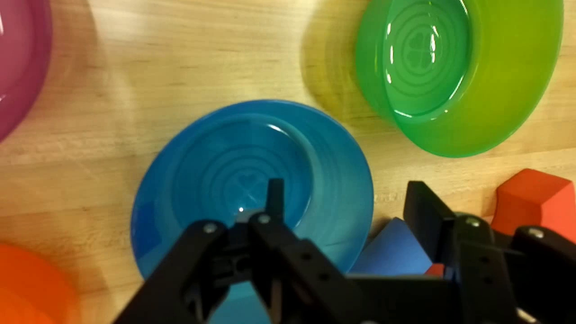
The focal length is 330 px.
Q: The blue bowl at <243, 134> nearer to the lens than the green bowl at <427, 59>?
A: yes
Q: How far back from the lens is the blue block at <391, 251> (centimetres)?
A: Looks like 21.5 centimetres.
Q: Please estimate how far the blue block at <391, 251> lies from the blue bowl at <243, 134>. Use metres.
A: Somewhere around 0.123 metres.
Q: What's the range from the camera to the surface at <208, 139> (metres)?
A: 0.170 metres, roughly.
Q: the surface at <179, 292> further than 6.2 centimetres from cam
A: yes
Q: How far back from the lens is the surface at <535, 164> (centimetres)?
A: 28.2 centimetres, roughly.
